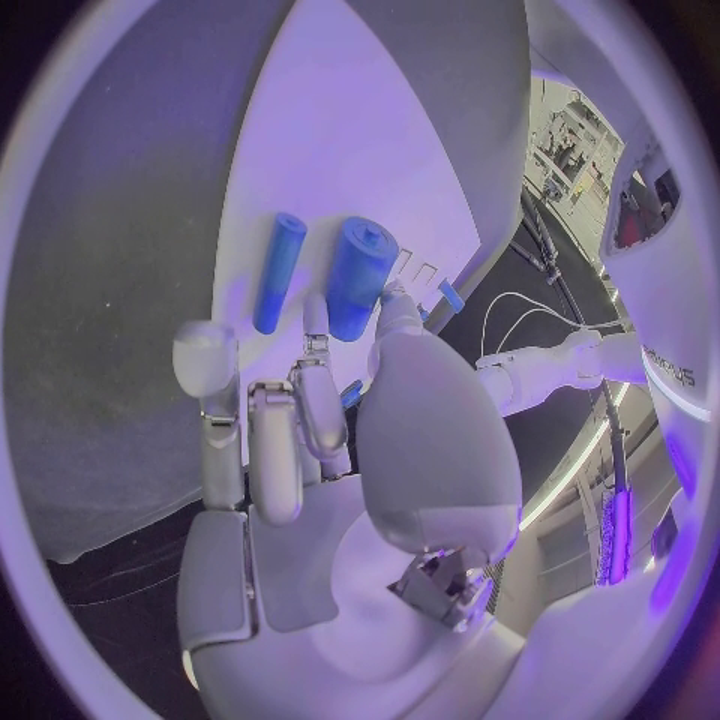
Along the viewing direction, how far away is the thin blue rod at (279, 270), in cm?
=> ~8.1 centimeters
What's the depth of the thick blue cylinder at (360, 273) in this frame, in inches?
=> ~4.0 inches
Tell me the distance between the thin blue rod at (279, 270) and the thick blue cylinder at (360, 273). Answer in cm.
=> ~4.1 centimeters
